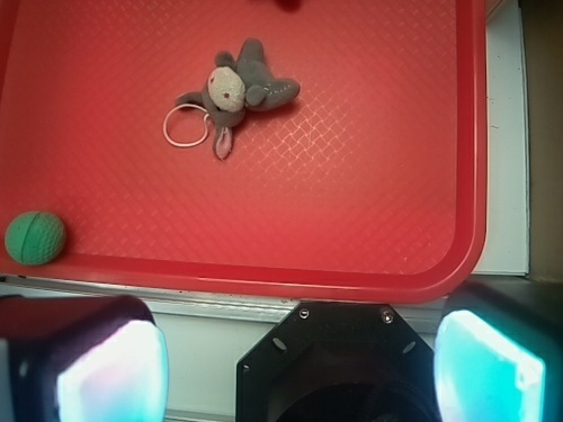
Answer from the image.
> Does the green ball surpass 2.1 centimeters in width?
Yep
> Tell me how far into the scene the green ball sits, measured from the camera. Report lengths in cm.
26.6 centimeters
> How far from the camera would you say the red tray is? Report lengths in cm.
29.1 centimeters
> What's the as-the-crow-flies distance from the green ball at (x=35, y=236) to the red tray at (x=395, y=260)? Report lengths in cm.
27.4 centimeters
